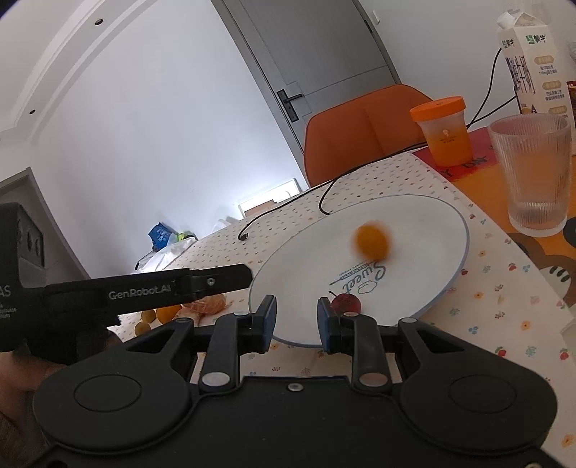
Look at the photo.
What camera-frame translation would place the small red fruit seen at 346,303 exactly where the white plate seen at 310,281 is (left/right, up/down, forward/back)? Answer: 2.4 centimetres to the left, then 0.5 centimetres up, then 7.9 centimetres forward
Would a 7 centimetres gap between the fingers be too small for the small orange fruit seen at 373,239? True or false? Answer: false
